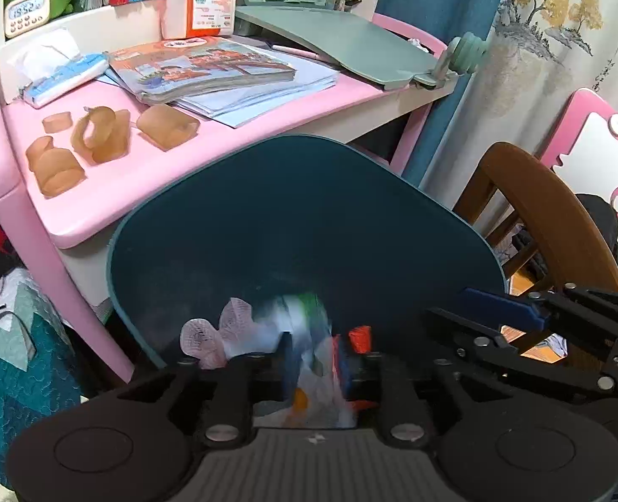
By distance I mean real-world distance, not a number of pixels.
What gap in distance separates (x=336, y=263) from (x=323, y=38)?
40.6cm

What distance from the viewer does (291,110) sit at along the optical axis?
298 mm

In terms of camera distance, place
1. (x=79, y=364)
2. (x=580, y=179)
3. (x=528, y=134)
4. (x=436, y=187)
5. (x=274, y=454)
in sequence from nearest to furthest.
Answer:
(x=274, y=454), (x=79, y=364), (x=580, y=179), (x=528, y=134), (x=436, y=187)

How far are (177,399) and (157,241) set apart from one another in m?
0.15

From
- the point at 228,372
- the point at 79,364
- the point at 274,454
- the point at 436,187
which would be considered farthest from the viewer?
the point at 436,187

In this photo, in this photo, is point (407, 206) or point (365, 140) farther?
point (365, 140)

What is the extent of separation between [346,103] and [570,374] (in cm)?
35.9

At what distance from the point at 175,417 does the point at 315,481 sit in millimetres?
39

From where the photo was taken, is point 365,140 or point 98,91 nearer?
point 98,91

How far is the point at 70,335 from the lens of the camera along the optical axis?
1.655ft

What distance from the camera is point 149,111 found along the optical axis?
0.22 meters

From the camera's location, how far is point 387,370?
0.09m

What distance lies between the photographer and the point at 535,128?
0.81m

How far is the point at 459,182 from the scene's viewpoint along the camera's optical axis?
1086 millimetres

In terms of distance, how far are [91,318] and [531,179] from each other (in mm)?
554

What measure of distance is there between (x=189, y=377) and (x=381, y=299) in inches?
10.87

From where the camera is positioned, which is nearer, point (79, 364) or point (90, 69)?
point (90, 69)

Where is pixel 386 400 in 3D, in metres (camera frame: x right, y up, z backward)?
(0.019, -0.036, -0.068)

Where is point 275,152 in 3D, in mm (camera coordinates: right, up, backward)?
(-28, 84, -258)

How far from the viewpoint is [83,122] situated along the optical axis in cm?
17.7

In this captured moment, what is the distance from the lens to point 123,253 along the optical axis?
0.16m

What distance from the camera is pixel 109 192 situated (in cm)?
17.8

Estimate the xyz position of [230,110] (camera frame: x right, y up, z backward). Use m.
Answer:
(-0.072, 0.128, -0.261)
